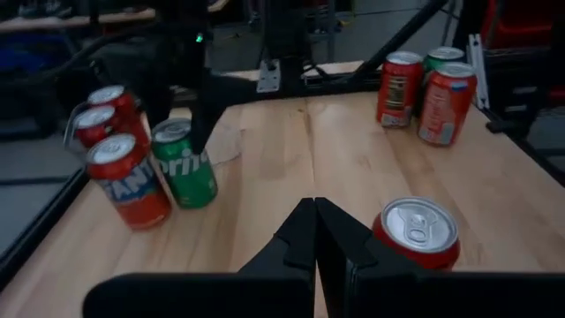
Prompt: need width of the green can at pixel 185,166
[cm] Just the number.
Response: 6.0

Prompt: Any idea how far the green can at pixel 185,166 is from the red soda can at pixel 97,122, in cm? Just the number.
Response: 14.2

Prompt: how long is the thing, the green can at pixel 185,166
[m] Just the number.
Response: 0.132

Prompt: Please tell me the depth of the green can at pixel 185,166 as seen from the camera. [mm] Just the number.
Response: 373

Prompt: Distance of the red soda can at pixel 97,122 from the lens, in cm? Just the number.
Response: 38.9

